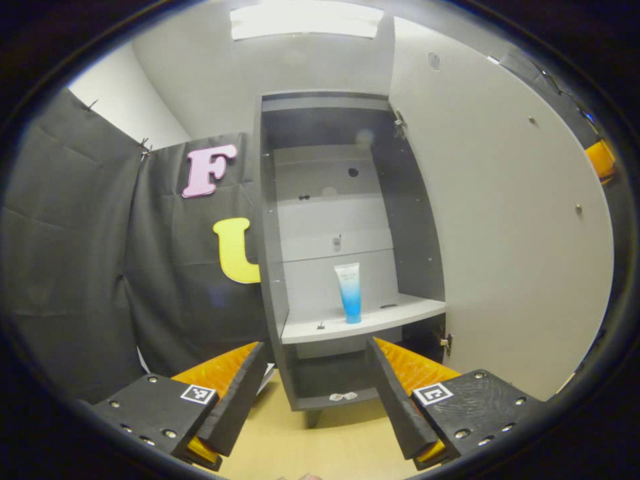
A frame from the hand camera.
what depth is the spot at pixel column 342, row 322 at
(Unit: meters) Close to 0.439 m.
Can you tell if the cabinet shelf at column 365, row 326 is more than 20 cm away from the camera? Yes
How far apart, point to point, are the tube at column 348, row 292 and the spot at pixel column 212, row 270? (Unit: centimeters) Straight line: 67.1 cm.
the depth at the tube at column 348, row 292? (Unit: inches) About 17.4 in.
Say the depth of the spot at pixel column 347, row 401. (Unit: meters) Maybe 0.333 m.
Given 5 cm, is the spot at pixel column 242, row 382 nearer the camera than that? No
